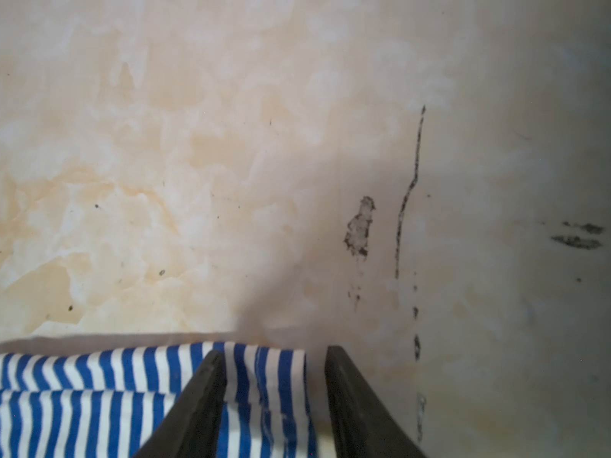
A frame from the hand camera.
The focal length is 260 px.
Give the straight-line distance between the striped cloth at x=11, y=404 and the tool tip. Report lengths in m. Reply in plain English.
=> From the fingertips, the distance to the striped cloth at x=11, y=404 comes to 0.116 meters.
